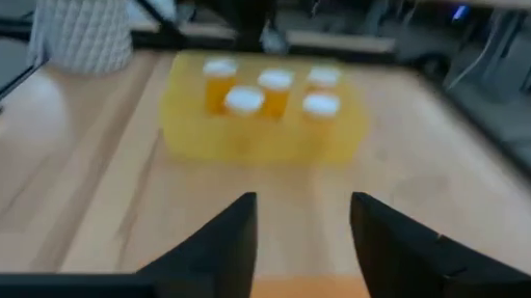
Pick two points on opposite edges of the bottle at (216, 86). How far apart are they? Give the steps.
Real size ~ 3.9 cm
Edge pixels: (206, 86), (234, 86)
Size in pixels = 234 - 206 = 28 px
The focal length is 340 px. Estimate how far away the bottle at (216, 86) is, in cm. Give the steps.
Depth = focal length * real size / size in pixels = 340 * 3.9 / 28 = 47.4 cm
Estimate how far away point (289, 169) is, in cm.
41.4
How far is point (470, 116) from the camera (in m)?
0.562
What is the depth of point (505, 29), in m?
2.795
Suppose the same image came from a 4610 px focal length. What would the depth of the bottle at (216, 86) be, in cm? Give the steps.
Depth = focal length * real size / size in pixels = 4610 * 3.9 / 28 = 642.1 cm
